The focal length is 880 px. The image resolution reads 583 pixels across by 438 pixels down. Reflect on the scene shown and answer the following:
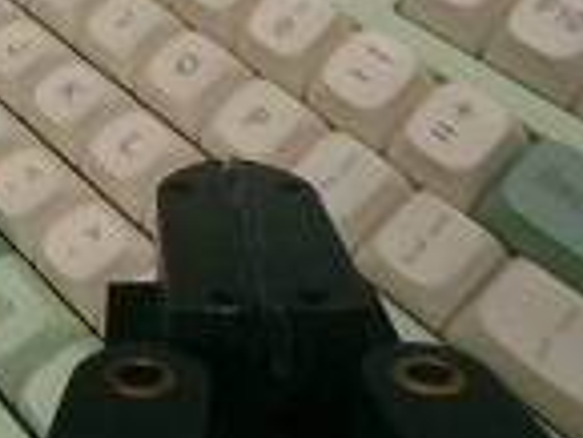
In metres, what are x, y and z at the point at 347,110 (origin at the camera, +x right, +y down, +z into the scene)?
(0.009, -0.019, 0.156)

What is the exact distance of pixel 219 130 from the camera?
0.16m

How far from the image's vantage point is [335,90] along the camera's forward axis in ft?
0.52

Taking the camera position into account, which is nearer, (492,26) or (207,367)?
(207,367)

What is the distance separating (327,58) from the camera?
0.537ft

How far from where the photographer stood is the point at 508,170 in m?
0.15

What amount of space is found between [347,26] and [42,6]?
0.218 feet

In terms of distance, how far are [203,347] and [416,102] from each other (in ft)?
0.30

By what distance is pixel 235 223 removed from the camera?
92 millimetres

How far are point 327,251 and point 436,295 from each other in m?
0.06

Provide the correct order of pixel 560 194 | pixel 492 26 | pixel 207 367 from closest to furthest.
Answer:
pixel 207 367 → pixel 560 194 → pixel 492 26

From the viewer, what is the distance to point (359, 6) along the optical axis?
0.570ft

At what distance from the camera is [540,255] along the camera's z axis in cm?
14.2

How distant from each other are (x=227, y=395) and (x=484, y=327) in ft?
0.22

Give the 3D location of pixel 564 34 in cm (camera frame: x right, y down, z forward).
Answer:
(4.5, -3.1, 15.4)

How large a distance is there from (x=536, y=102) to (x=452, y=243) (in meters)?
0.03

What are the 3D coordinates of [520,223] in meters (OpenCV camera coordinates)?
(0.035, 0.000, 0.142)

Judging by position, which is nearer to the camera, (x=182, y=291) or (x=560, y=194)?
(x=182, y=291)

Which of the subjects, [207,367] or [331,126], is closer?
[207,367]

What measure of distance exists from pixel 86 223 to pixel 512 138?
0.239 feet

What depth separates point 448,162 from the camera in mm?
148

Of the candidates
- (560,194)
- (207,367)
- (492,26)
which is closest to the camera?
(207,367)

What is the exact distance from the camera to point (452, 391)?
0.229 ft
